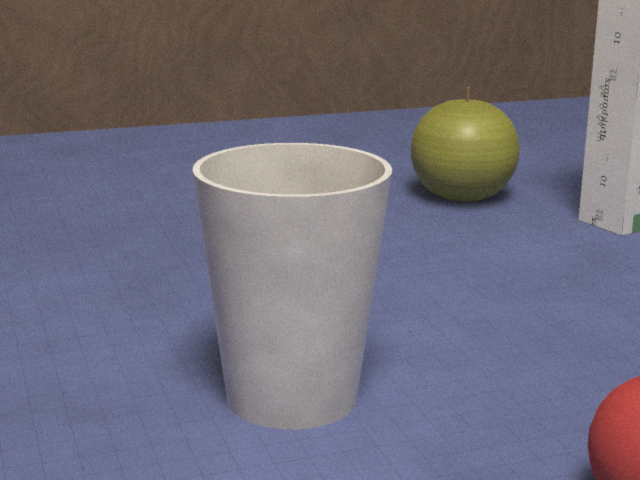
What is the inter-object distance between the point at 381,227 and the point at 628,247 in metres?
0.305

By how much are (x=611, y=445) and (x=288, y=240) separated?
151 mm

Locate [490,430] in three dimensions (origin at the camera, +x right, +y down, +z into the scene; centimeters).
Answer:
(7.7, 8.6, 50.1)

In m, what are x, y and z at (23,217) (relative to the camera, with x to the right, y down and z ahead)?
(-0.209, -0.016, 0.783)

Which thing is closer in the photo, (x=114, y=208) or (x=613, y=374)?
(x=613, y=374)

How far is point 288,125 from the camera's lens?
1054mm

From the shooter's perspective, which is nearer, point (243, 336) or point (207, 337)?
point (243, 336)

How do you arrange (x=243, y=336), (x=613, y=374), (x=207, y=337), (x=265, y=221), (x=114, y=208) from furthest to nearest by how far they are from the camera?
(x=114, y=208) → (x=207, y=337) → (x=613, y=374) → (x=243, y=336) → (x=265, y=221)

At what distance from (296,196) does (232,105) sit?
2.067 ft

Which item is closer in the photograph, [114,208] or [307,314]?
[307,314]

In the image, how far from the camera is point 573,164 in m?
0.932

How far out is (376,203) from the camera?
47.3 centimetres

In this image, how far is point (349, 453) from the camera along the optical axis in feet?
1.578

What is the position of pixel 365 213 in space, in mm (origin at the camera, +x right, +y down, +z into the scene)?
(19, -11, 468)

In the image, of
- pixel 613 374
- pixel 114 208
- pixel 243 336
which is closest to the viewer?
pixel 243 336

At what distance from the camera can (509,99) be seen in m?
1.163

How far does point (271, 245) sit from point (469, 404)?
0.441 ft

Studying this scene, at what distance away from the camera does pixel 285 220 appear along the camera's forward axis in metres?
0.455

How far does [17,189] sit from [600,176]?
43.2 centimetres

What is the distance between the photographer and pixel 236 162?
0.522 m

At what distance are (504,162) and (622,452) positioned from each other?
1.337 ft

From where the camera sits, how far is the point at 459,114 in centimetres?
79.6

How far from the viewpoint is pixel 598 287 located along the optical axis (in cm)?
66.8
